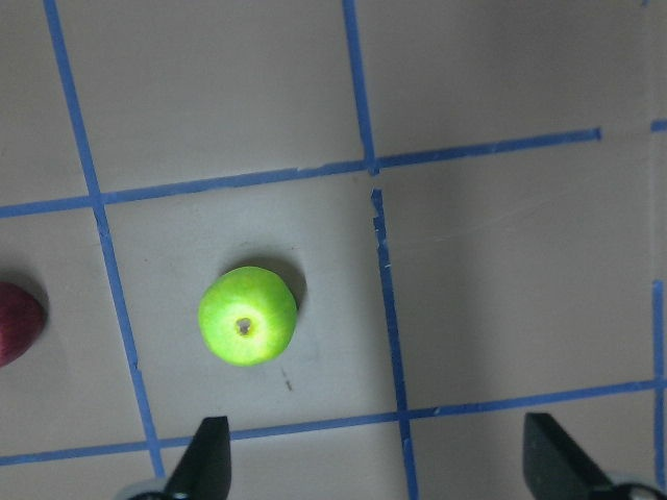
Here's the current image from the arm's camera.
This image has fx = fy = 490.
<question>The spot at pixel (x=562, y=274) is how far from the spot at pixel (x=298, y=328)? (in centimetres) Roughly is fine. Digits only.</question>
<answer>24</answer>
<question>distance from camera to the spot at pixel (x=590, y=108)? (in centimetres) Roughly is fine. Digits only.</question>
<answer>40</answer>
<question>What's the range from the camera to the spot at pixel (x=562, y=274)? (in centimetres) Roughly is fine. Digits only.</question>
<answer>44</answer>
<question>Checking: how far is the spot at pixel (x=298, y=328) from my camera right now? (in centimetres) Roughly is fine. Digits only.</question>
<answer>45</answer>
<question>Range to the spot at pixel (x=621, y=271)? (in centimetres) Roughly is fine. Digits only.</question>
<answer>44</answer>
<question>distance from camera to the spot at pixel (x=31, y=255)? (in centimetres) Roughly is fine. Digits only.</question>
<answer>43</answer>
